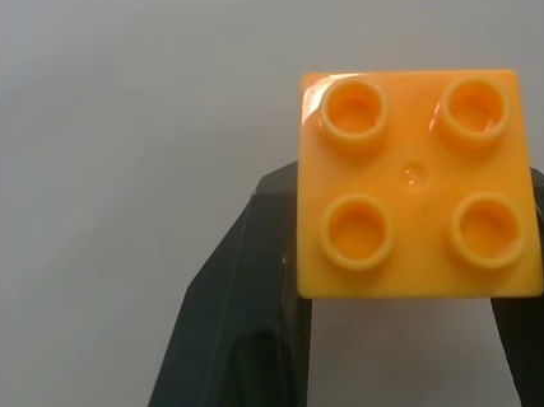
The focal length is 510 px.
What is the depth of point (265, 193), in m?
0.078
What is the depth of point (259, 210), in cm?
7.4
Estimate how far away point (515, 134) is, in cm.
7.3
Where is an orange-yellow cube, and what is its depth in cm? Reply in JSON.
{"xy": [418, 209], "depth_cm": 7.1}
